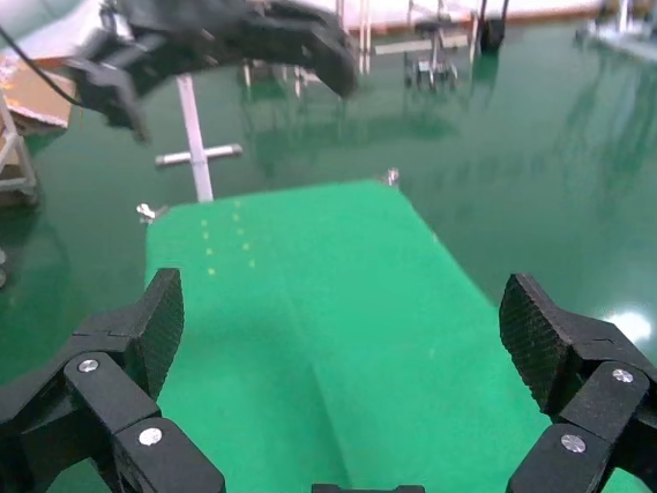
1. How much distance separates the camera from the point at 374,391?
Approximately 81.8 cm
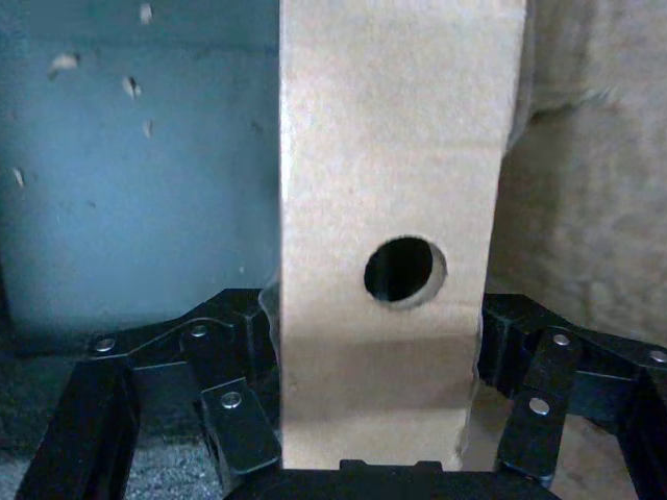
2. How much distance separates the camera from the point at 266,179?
Approximately 26.5 cm
